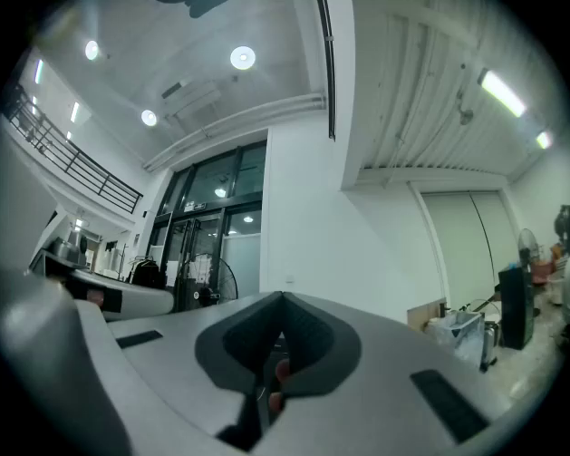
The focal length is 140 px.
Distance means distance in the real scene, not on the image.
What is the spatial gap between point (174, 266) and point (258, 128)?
377.3cm

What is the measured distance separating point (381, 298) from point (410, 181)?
171.0 cm

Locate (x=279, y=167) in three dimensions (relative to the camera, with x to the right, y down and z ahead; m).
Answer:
(-0.094, -1.052, 2.245)

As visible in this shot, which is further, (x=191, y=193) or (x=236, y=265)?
(x=191, y=193)

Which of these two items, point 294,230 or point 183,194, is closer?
point 294,230

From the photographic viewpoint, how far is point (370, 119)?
0.90 meters

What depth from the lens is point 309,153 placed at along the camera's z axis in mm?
2211

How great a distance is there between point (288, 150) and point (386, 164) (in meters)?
1.69

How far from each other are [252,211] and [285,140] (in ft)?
5.34

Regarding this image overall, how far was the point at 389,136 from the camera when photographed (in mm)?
1204

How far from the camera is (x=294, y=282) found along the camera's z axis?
1516 mm

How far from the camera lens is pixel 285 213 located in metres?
1.88

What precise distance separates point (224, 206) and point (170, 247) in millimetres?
1758

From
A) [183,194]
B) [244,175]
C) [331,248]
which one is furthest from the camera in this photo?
[183,194]

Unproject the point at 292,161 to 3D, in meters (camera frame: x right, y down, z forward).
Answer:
(0.125, -1.147, 2.226)

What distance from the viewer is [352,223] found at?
159.4 centimetres

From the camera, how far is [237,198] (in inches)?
99.88

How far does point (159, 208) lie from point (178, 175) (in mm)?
1351

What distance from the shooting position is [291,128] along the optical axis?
8.728ft

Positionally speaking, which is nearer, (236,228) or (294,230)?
(294,230)

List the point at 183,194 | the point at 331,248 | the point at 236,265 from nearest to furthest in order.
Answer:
the point at 331,248 → the point at 236,265 → the point at 183,194

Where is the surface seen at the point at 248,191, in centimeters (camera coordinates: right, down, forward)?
(-75.3, -75.4, 273.5)

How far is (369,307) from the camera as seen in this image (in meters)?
1.21
